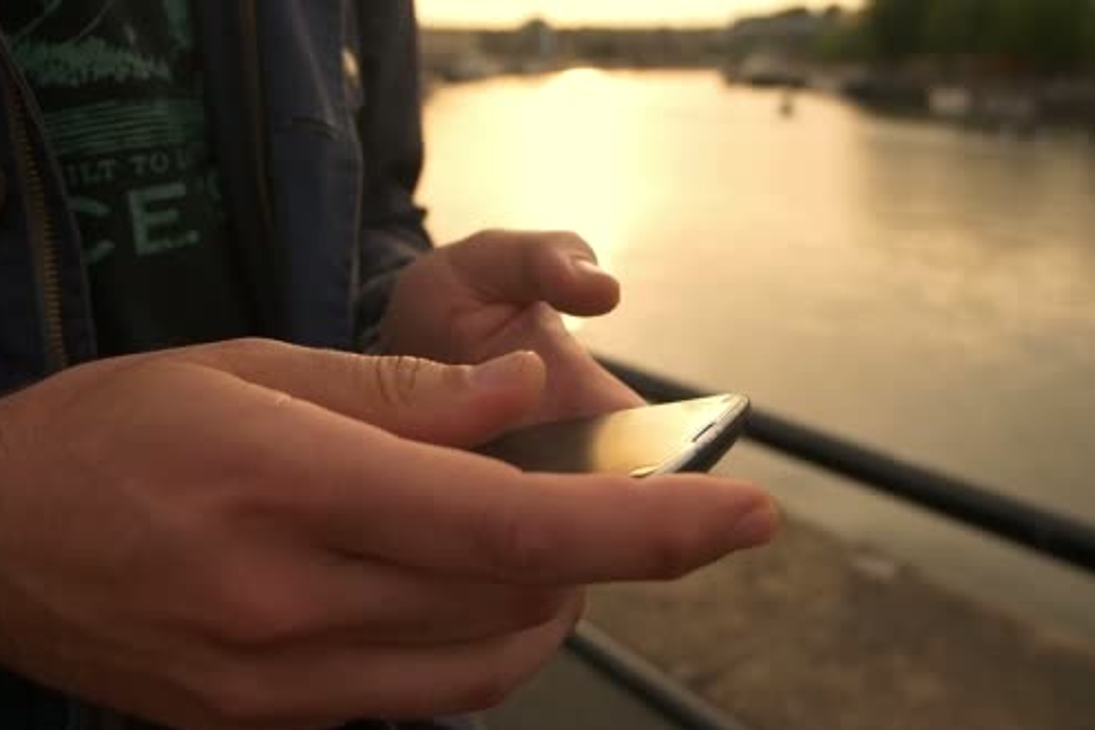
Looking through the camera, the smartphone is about 29.0 cm away.
